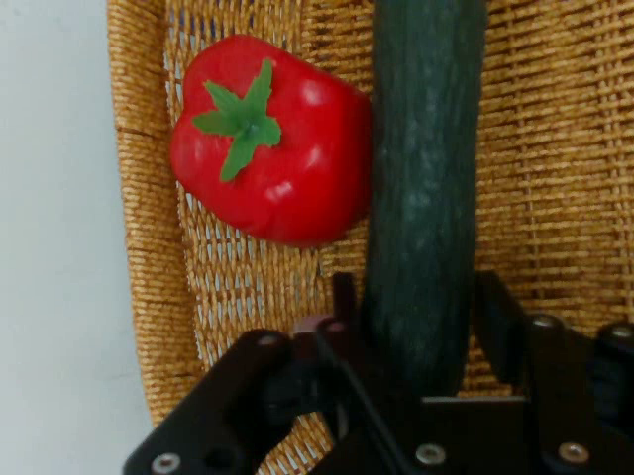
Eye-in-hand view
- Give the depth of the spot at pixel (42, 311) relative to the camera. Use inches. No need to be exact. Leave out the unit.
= 14
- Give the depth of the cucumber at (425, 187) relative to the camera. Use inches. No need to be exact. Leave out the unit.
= 6
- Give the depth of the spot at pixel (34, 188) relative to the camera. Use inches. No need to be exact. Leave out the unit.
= 14
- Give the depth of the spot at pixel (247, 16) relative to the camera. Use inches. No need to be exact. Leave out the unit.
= 10
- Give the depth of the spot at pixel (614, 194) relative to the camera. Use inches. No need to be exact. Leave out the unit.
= 8
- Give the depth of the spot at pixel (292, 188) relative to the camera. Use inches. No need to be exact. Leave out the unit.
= 8
